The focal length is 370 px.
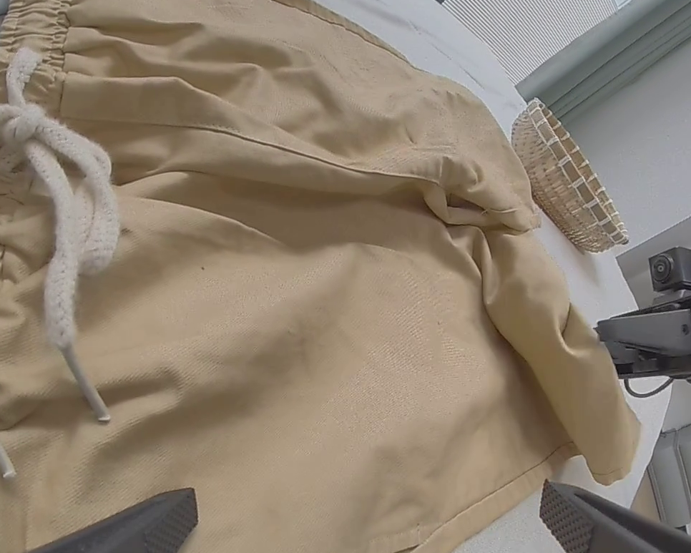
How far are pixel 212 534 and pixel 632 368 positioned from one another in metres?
0.287

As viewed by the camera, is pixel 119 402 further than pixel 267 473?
No

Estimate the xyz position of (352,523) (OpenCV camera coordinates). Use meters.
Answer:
(0.002, 0.089, 0.117)

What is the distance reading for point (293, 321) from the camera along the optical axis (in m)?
0.142

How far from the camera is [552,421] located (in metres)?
0.245

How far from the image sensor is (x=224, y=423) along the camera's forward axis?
0.106 m

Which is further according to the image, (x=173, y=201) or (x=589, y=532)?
(x=173, y=201)

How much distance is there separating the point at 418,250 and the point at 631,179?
6.268ft

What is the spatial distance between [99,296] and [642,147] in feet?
7.004

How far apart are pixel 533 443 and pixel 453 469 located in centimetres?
9.5

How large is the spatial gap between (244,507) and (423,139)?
0.223m

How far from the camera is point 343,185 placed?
174mm

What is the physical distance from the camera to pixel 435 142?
0.768 ft

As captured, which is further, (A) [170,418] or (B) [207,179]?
(B) [207,179]

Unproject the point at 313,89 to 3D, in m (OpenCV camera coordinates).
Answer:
(-0.017, -0.098, 0.183)

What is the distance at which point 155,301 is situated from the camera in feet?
0.352

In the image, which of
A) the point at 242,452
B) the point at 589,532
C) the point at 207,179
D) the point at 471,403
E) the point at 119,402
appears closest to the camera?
the point at 589,532

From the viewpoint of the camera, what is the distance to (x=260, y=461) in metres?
0.109

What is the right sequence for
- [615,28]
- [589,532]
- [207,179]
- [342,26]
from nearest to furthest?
[589,532] < [207,179] < [342,26] < [615,28]

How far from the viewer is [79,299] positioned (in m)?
0.087

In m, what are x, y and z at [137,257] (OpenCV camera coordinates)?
(-0.063, -0.006, 0.105)

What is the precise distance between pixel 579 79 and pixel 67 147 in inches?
79.24

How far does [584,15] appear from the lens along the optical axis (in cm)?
125.3
